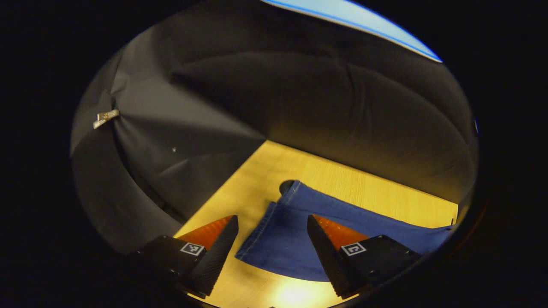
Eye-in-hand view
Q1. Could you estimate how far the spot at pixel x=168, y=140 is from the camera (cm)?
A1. Maybe 37.9 cm.

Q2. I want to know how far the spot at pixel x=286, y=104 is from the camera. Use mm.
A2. Roughly 248 mm.

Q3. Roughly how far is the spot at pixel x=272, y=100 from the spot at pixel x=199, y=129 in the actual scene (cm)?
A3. That's roughly 28.8 cm.

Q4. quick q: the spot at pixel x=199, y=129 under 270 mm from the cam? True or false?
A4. False.

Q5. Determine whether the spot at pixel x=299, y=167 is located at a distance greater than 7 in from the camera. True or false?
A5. True.

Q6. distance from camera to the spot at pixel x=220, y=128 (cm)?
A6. The spot at pixel x=220, y=128 sits about 41.5 cm away.

